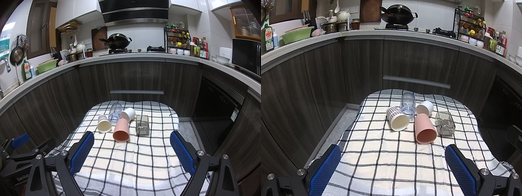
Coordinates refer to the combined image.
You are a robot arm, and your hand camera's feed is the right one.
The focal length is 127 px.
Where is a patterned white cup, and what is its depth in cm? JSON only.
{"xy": [397, 119], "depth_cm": 46.7}
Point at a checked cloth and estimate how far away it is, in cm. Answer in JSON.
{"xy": [386, 167], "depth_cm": 35.6}
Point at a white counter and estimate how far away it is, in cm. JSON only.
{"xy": [312, 40], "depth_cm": 57.1}
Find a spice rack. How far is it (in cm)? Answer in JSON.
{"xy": [470, 24], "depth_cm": 93.1}
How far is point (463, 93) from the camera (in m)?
1.027
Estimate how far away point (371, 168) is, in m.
0.349
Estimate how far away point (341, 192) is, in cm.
26.6
